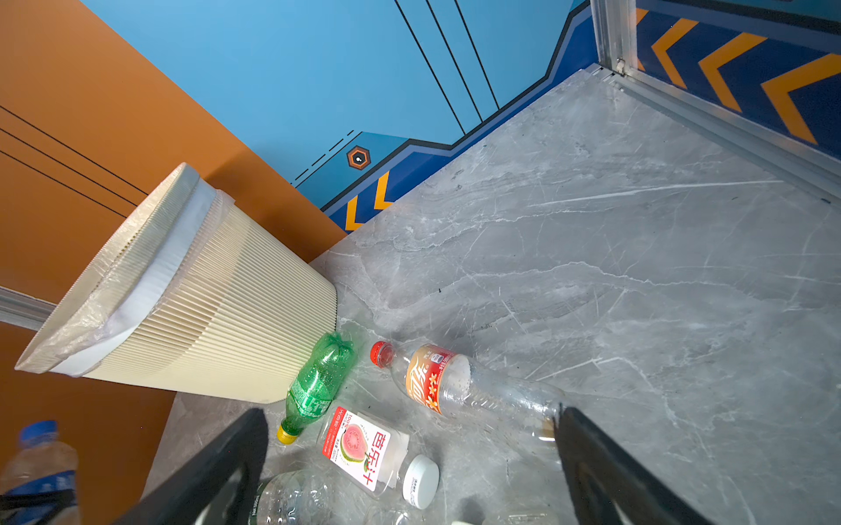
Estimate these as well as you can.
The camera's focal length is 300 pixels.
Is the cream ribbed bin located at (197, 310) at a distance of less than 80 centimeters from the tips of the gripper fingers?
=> Yes
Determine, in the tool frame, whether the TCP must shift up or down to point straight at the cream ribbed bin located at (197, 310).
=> Down
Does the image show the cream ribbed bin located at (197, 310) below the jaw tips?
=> No
